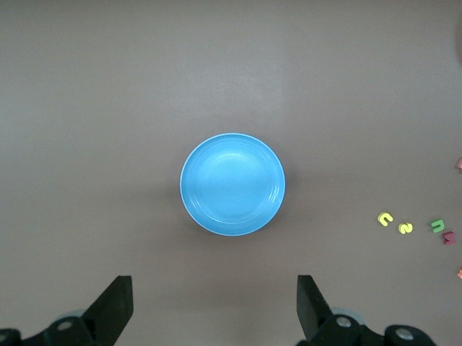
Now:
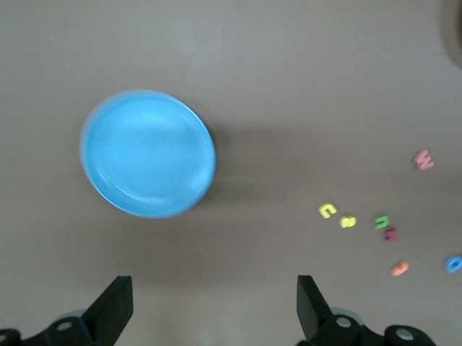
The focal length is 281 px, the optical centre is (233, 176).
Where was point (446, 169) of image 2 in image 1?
out of view
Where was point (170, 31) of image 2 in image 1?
[243, 86]
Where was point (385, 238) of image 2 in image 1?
[444, 241]
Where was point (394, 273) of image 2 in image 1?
[460, 276]
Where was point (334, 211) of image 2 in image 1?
[391, 219]
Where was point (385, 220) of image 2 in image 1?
[440, 224]
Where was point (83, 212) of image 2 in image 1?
[176, 236]
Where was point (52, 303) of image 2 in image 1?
[149, 322]
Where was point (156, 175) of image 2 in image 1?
[236, 200]
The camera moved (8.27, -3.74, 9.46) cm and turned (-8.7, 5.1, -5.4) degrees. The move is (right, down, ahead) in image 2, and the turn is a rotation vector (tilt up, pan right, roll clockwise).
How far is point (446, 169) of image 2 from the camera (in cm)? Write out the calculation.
Same point in image 1: out of view, so can't triangulate
Depth: about 50.7 cm
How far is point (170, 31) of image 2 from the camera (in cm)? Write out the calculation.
Same point in image 1: (243, 86)
Lens distortion: small
With the camera's turn undone = (243, 86) rotated by (8.7, -5.1, 5.4) degrees = (229, 37)
Shift in x = 229 - 170 = 59 px
Pixels from centre = 229 - 233 = -4 px
Depth = (focal length * move right - pixels from centre * move ahead) / shift = (281 * 8.27 - (-4) * 9.46) / 59 = (2323.87 - (-37.84)) / 59 = 2361.71 / 59 = 40.0 cm
